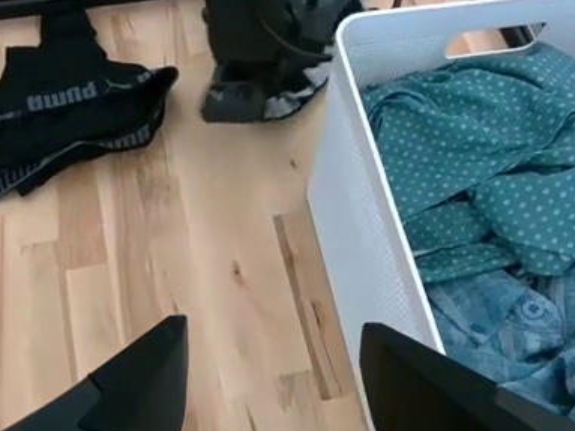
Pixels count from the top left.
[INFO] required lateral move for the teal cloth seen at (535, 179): right
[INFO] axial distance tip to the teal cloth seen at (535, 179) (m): 0.227
